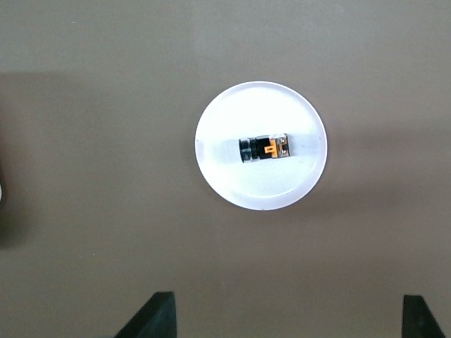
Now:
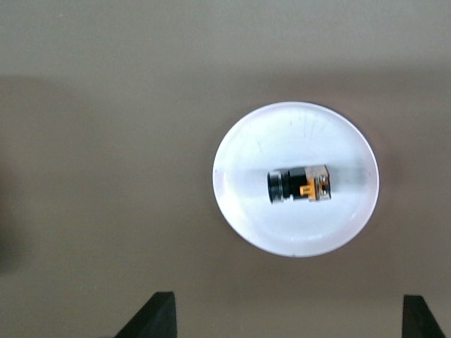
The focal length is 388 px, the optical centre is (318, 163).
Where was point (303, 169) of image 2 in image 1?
[267, 135]
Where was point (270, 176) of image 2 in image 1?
[241, 141]
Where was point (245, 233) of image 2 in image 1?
[223, 192]
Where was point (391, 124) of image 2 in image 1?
[333, 97]
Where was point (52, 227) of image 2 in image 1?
[59, 199]
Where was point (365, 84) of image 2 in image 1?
[311, 67]
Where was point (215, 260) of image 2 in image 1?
[198, 220]
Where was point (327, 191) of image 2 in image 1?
[286, 150]
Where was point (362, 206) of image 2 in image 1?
[315, 164]
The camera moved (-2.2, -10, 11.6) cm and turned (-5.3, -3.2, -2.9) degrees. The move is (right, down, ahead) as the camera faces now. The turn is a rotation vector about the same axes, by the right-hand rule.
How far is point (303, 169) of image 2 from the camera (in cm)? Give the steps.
Match in image 1: (267, 135)
Lens distortion: small
With the camera's turn undone = (267, 135) rotated by (5.3, 3.2, 2.9) degrees = (291, 97)
Shift in y = 97 − 169 = -72 px
Pixels from centre = 97 − 163 = -66 px
Depth = (focal length × move down − pixels from centre × move ahead) / shift = (388 × (-10) − (-66) × 11.6) / (-72) = (-3880 − (-765.6)) / (-72) = -3114.4 / (-72) = 43.3 cm
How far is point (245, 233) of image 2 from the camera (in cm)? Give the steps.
Match in image 1: (223, 192)
Lens distortion: small
With the camera's turn undone = (223, 192) rotated by (5.3, 3.2, 2.9) degrees = (245, 152)
Shift in y = 152 − 233 = -81 px
Pixels from centre = 152 − 163 = -11 px
Depth = (focal length × move down − pixels from centre × move ahead) / shift = (388 × (-10) − (-11) × 11.6) / (-81) = (-3880 − (-127.6)) / (-81) = -3752.4 / (-81) = 46.3 cm
